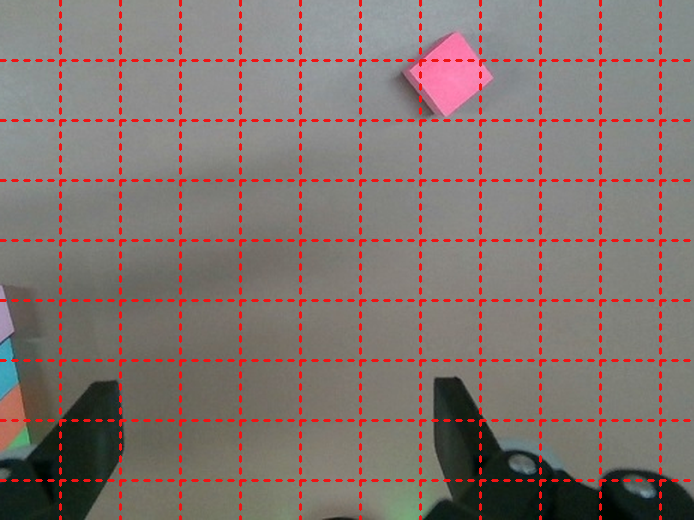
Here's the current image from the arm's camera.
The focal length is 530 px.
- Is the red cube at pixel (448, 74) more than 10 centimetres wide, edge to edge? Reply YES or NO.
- NO
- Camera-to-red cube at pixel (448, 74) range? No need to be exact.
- 51 centimetres
